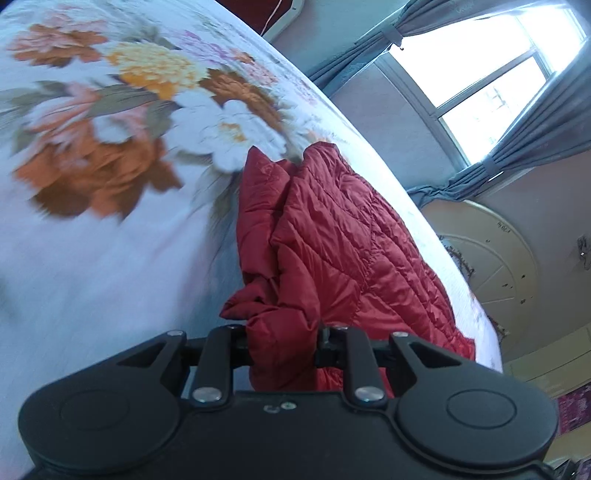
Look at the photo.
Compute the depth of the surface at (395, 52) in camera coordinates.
111.8cm

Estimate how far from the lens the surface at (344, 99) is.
131.5cm

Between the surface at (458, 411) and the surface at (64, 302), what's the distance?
15.2cm

